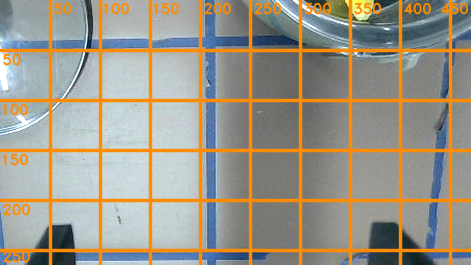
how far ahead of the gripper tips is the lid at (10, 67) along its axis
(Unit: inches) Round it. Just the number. 14
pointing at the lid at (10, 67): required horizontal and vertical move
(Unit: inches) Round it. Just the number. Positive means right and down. [-8, -1]
